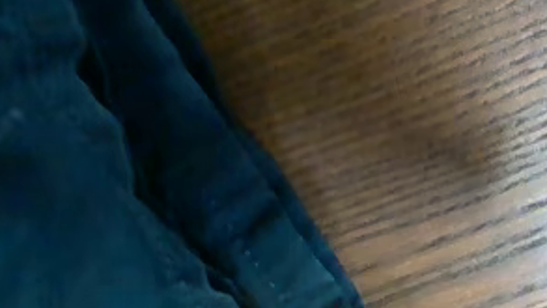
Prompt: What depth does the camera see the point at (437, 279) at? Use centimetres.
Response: 12.7 cm

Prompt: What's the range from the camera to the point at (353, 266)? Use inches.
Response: 5.1 in

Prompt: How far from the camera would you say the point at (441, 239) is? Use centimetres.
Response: 12.4 cm

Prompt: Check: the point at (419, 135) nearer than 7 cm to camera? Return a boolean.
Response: false

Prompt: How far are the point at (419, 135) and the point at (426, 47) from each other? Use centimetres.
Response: 1.8 cm

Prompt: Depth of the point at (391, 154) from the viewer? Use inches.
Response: 4.7 in

